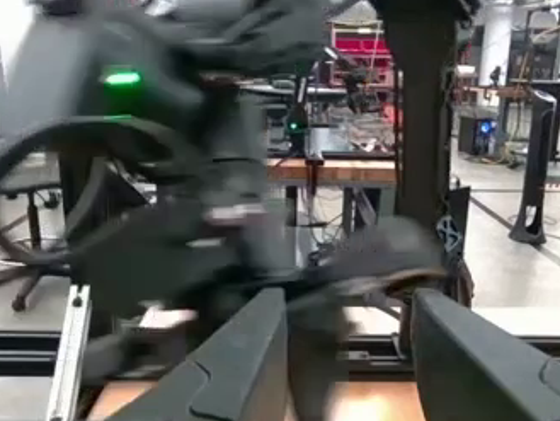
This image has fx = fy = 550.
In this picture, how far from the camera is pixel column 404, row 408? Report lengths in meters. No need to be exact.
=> Roughly 0.55 m.
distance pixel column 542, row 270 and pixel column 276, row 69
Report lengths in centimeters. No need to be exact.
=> Roughly 324 cm.
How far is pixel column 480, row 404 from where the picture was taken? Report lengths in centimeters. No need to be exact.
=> Roughly 7 cm.
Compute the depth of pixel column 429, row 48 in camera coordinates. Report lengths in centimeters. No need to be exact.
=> Roughly 48 cm.
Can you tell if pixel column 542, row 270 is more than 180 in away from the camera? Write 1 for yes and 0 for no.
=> 0
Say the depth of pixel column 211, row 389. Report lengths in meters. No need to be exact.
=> Roughly 0.07 m.
